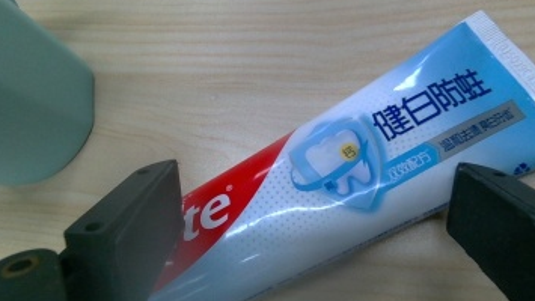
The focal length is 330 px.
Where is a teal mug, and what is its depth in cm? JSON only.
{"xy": [29, 79], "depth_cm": 12.2}
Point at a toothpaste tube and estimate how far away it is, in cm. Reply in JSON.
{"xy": [351, 176], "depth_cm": 9.8}
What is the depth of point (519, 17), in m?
0.122
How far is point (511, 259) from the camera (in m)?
0.070
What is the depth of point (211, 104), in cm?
14.3
